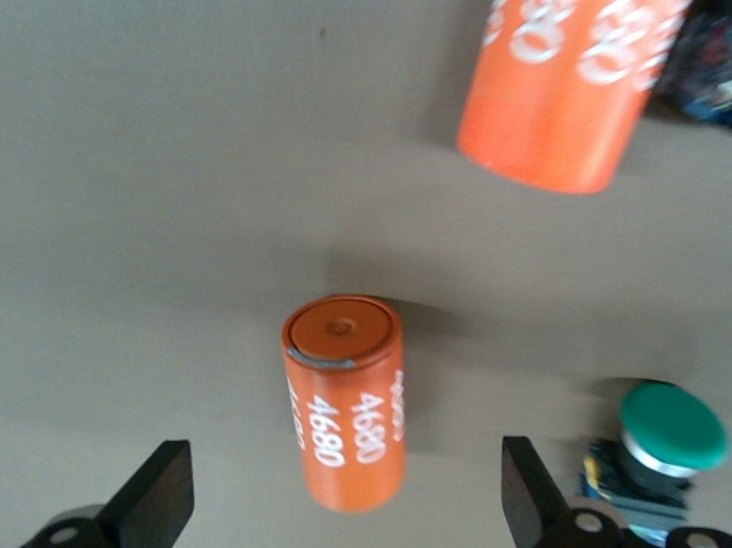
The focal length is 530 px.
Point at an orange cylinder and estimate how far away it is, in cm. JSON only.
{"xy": [345, 400], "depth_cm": 18.8}
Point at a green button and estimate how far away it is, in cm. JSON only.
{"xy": [664, 441], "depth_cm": 19.3}
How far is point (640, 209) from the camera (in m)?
0.18
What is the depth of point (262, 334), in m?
0.23
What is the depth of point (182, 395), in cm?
25.6
